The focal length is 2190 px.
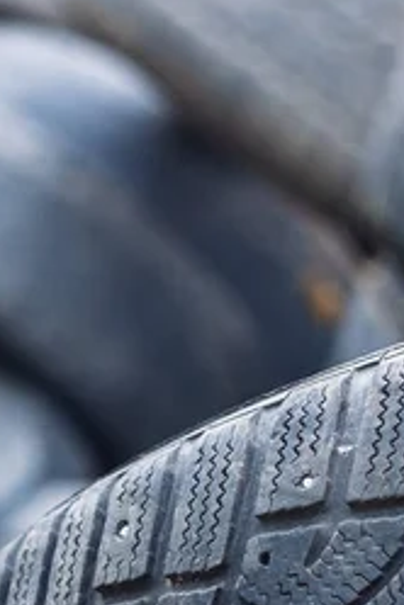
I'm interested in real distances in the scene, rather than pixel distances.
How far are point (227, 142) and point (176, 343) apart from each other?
24 centimetres

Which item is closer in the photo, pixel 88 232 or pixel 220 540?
pixel 220 540

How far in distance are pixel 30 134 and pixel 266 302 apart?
346 mm

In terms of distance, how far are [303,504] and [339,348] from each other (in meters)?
1.62

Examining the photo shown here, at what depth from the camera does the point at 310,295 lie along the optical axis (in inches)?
105

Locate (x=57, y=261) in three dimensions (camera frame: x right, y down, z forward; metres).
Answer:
(-0.16, -0.05, 2.50)

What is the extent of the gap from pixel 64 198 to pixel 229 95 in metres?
0.27

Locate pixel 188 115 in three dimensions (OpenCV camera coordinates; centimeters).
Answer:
(-2, -21, 253)

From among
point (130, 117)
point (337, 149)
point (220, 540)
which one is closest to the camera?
point (220, 540)

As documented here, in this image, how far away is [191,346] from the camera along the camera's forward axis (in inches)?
99.6

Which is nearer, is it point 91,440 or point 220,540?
point 220,540

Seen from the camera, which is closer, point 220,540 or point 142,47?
point 220,540

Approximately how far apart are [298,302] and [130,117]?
308mm

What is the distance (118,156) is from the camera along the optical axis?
2.64m

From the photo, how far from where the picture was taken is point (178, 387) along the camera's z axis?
8.26 ft

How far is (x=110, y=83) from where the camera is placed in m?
2.79

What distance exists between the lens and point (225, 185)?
8.78ft

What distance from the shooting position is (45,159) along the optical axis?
2595mm

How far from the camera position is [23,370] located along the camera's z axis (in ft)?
8.26

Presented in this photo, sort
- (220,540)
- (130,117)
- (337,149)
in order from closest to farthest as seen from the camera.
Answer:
(220,540), (337,149), (130,117)

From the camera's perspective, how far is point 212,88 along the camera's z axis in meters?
2.40

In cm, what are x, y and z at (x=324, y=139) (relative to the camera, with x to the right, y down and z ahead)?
(13, -17, 230)

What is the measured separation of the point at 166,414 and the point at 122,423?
5cm
